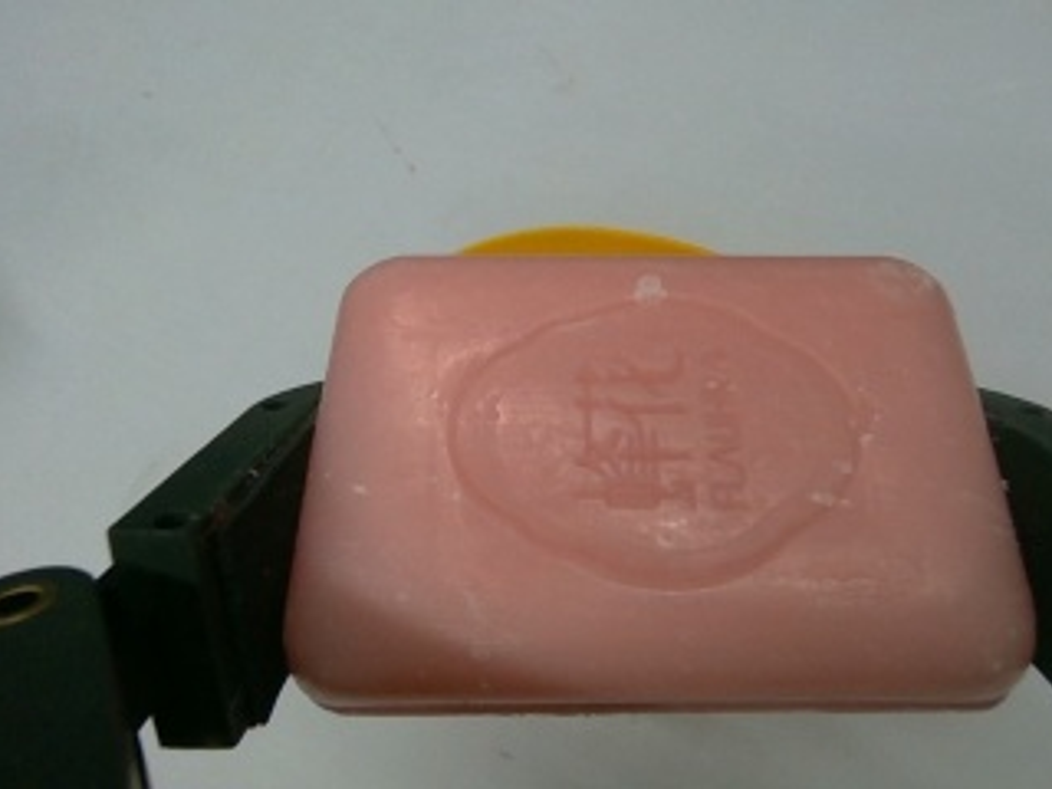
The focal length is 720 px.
Report the longest visible dimension of the pink soap bar. In centimetres, please. Return JSON.
Answer:
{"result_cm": 7.5}
Determine the physical width of the pink soap bar. In centimetres, please. Return JSON.
Answer:
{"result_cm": 5.1}
